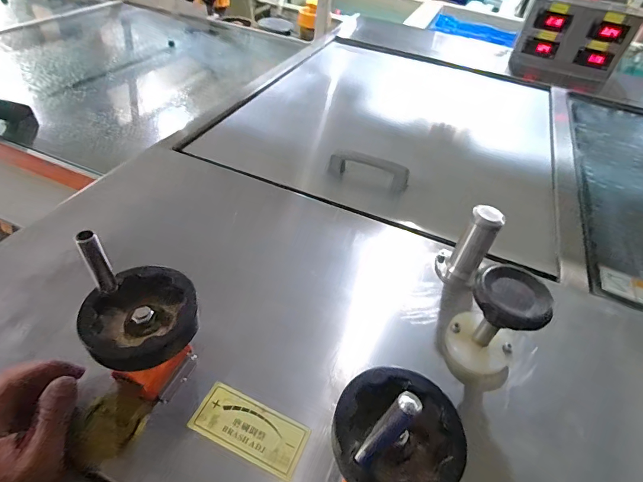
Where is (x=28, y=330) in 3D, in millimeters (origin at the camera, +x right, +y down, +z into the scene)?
(-319, 97, 409)

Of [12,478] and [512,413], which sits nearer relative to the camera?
[12,478]

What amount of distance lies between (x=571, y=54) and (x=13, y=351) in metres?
1.482

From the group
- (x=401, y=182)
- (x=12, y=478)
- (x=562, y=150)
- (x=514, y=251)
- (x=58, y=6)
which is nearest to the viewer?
(x=12, y=478)

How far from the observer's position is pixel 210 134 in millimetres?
762

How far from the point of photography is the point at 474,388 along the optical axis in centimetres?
40.7

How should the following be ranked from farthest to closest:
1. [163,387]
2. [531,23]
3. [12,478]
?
[531,23], [163,387], [12,478]

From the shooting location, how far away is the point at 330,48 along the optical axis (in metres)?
1.164

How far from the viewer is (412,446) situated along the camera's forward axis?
288 millimetres

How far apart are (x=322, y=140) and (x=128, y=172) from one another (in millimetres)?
430

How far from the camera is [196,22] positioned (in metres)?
1.620

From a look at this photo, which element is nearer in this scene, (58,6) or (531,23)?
(531,23)

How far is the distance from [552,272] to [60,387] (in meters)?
0.615

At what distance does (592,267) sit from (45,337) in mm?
729

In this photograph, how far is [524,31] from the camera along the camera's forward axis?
115.9 centimetres

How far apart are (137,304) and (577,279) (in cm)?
57.6

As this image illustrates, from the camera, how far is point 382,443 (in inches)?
9.58

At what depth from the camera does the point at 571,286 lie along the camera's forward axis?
0.533m

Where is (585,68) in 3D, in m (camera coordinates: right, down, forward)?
(0.804, -0.523, 1.142)

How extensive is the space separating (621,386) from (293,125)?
2.452 ft

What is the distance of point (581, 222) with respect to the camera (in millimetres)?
639

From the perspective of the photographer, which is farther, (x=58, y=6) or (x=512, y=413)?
(x=58, y=6)

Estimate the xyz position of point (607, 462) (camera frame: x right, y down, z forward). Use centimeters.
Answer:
(28.4, 22.0, 37.3)
